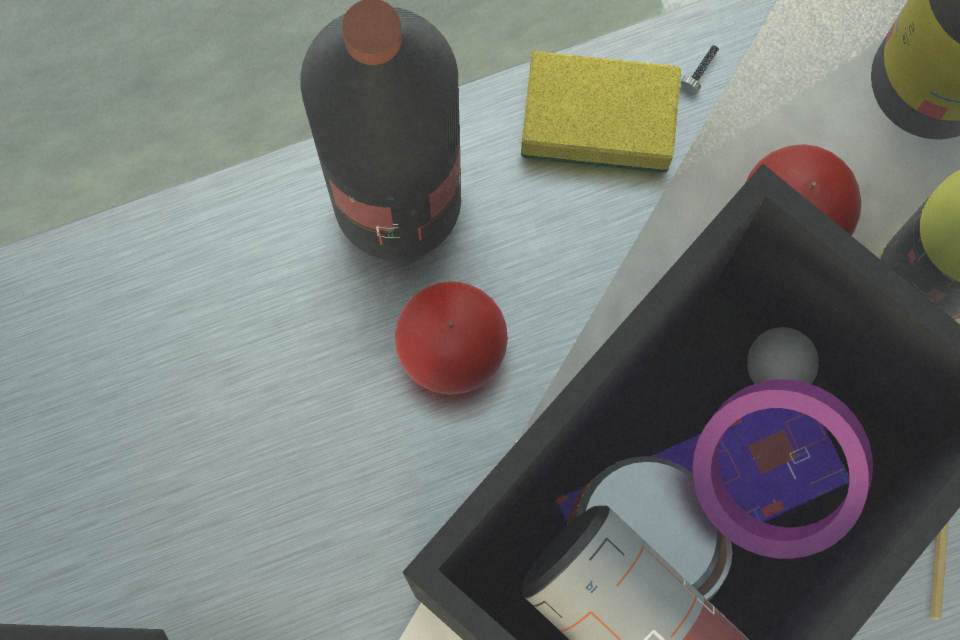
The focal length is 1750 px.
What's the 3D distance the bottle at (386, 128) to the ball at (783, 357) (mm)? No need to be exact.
280
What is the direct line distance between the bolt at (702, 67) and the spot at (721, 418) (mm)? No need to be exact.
336
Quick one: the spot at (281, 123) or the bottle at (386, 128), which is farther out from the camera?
spot at (281, 123)
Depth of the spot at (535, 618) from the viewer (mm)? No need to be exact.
1134
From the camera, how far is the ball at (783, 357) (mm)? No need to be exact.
1044
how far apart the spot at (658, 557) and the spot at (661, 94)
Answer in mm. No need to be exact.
374
